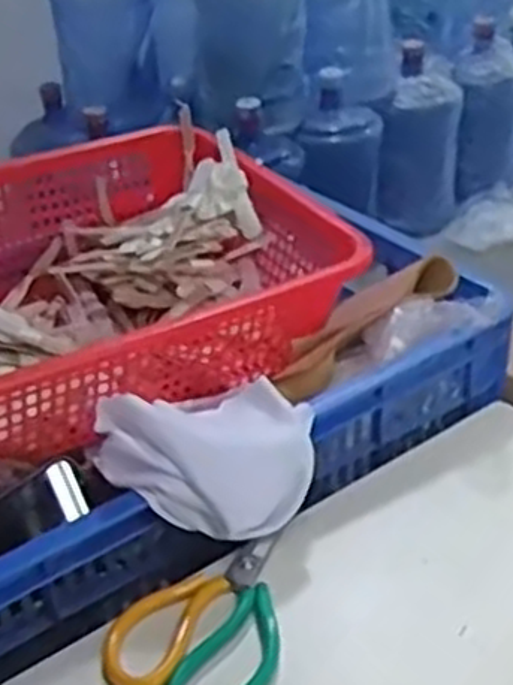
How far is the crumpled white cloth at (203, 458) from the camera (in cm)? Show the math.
Edge pixels: (92, 458), (313, 458)
Physical size ≈ 15.2 cm
Apparent size = 313 - 92 = 221 px
Focal length ≈ 990 px
Depth = focal length · physical size / apparent size = 990 · 15.2 / 221 = 68.1 cm
